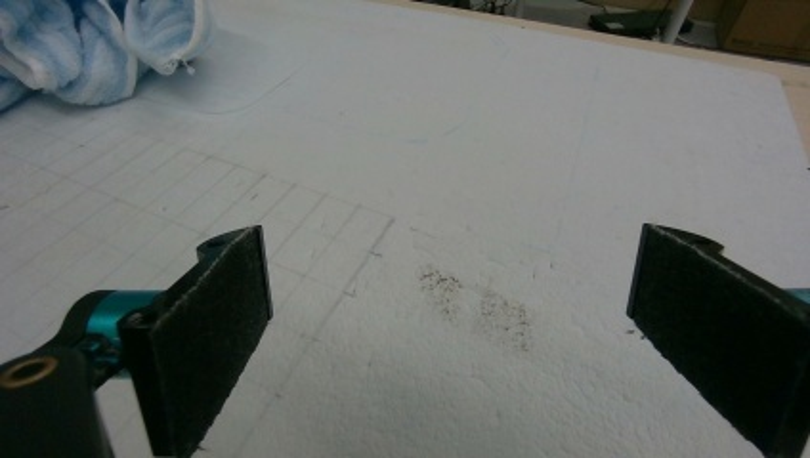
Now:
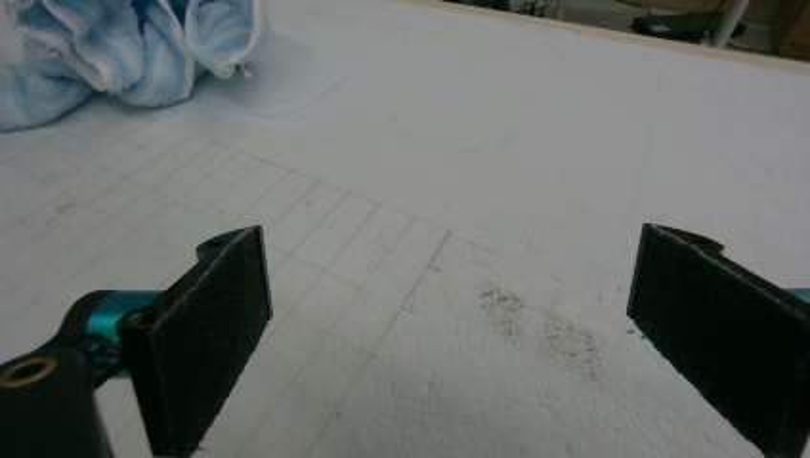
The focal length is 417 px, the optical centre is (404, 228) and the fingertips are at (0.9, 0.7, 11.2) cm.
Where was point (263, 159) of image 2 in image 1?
[209, 155]
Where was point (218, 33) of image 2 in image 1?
[160, 29]
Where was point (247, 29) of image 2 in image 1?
[189, 25]
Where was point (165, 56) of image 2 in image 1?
[104, 53]
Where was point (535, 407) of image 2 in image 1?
[469, 378]
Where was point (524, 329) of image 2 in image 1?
[461, 307]
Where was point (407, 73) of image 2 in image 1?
[357, 68]
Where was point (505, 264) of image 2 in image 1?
[445, 247]
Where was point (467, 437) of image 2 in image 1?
[403, 411]
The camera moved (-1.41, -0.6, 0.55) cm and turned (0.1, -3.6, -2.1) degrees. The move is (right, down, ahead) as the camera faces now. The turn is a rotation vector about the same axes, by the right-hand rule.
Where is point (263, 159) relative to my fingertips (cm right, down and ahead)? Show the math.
In image 1: (209, 155)
Lens distortion: small
Without the rotation = (209, 155) rotated by (-0.1, 3.6, 2.1) degrees = (243, 151)
Parallax in x = 243 - 263 = -20 px
Pixels from centre = 243 - 404 = -161 px
Depth = (focal length * move right - pixels from centre * move ahead) / parallax = (417 * (-1.41) - (-161) * 0.55) / (-20) = (-587.97 - (-88.55)) / (-20) = -499.42 / (-20) = 25.0 cm
Right of the camera = (x - centre x) * depth / focal length = (263 - 404) * 25.0 / 417 = -8.5 cm
Down from the camera = (y - centre y) * depth / focal length = (159 - 228) * 25.0 / 417 = -4.1 cm
From the fingertips = (right, down, depth) - fingertips = (-8.5, -4.1, 25.0) - (0.9, 0.7, 11.2) = (-9.4, -4.8, 13.8) cm
Between the fingers? no
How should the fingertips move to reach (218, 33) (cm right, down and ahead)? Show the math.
In image 1: (160, 29)
Lens distortion: small
Without the rotation = (160, 29) rotated by (-0.1, 3.6, 2.1) degrees = (201, 28)
Parallax in x = 201 - 218 = -17 px
Pixels from centre = 201 - 404 = -203 px
Depth = (focal length * move right - pixels from centre * move ahead) / parallax = (417 * (-1.41) - (-203) * 0.55) / (-17) = (-587.97 - (-111.65)) / (-17) = -476.32 / (-17) = 28.0 cm
Right of the camera ~ -12.6 cm
Down from the camera ~ -13.3 cm
From the fingertips = (right, down, depth) - fingertips = (-12.6, -13.3, 28.0) - (0.9, 0.7, 11.2) = (-13.5, -14.0, 16.8) cm
Between the fingers? no
